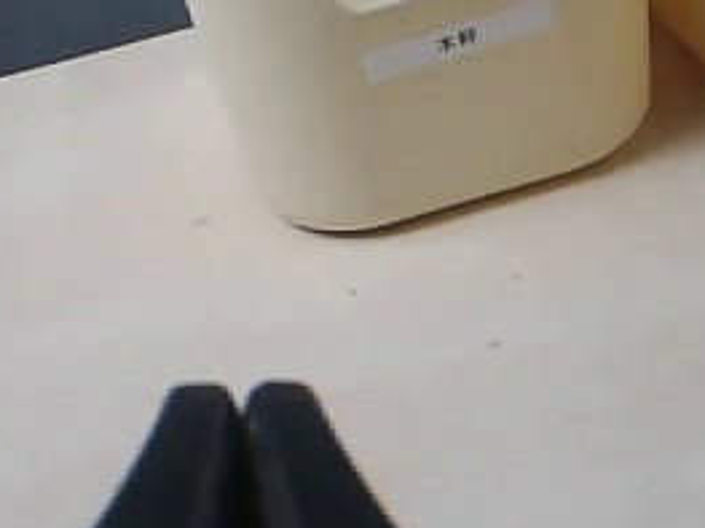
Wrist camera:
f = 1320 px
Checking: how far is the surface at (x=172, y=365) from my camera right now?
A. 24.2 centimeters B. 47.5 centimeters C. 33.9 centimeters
B. 47.5 centimeters

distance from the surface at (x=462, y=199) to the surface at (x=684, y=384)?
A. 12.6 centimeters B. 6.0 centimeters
A. 12.6 centimeters

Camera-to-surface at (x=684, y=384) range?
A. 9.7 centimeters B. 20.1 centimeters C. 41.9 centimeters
C. 41.9 centimeters

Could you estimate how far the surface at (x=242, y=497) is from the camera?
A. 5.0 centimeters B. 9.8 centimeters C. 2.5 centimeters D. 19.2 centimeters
B. 9.8 centimeters

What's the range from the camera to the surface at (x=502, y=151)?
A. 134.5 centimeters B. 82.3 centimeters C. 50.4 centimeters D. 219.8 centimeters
C. 50.4 centimeters

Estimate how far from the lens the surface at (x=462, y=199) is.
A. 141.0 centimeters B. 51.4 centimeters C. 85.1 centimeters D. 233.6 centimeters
B. 51.4 centimeters

